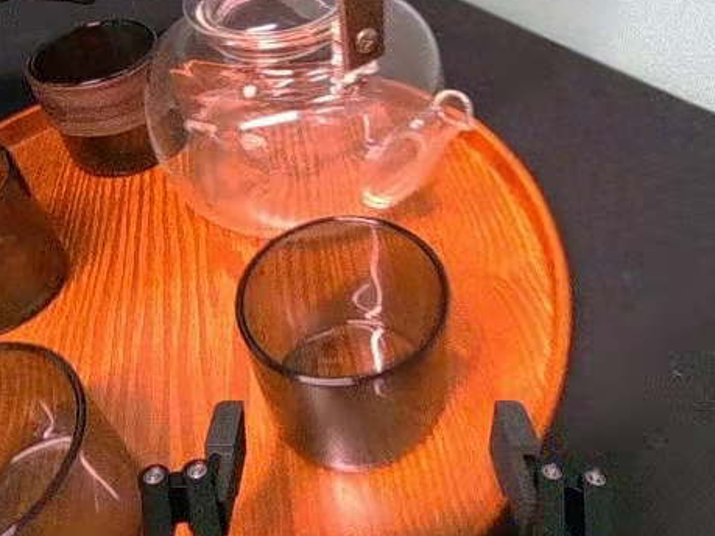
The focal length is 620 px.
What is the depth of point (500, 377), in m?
0.23
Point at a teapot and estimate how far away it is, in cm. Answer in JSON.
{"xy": [301, 108], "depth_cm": 24.4}
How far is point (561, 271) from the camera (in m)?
0.25
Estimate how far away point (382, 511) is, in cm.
20.0
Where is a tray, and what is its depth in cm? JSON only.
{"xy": [142, 315], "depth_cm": 26.6}
